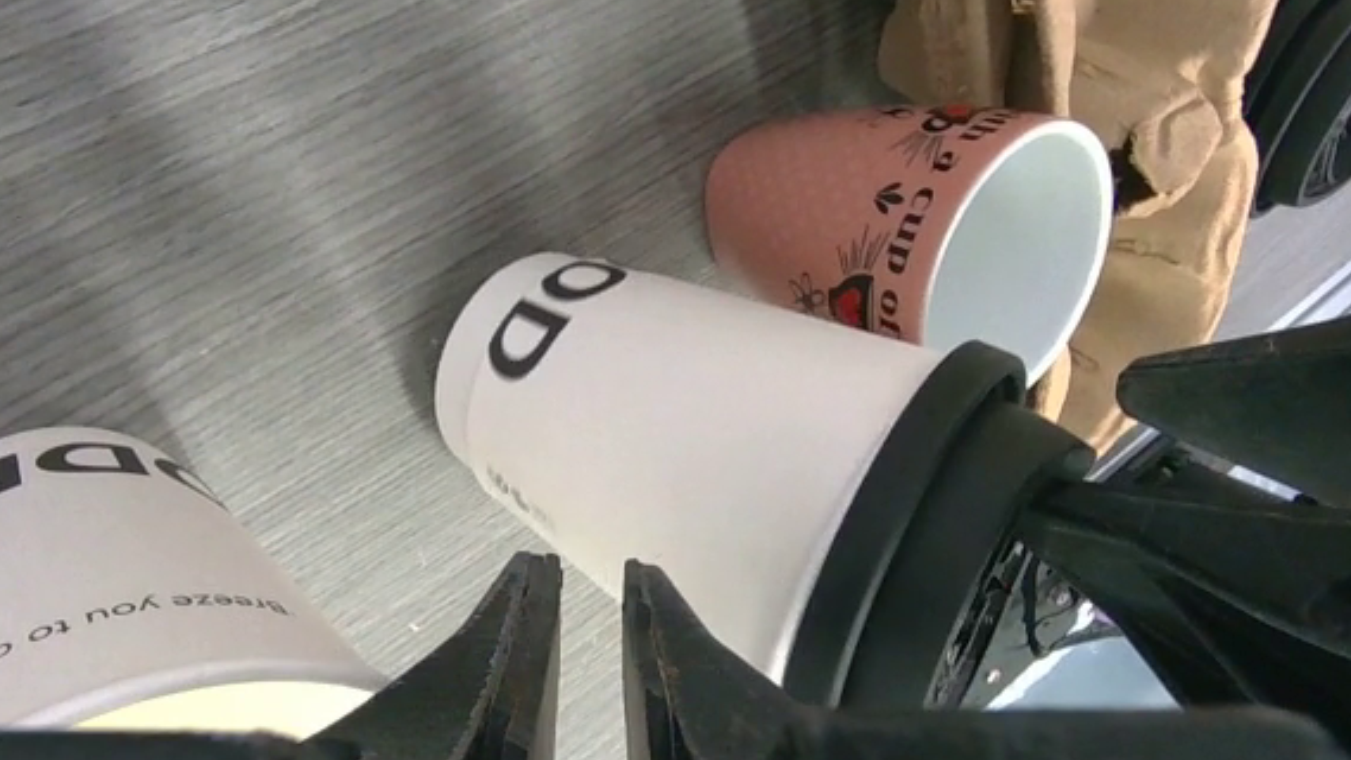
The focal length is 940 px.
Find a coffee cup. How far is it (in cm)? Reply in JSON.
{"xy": [934, 229], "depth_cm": 19.2}
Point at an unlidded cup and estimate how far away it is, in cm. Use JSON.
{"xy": [70, 585], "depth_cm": 13.0}
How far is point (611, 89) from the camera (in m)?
0.233
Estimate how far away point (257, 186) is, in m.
0.196
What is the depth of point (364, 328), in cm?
22.2
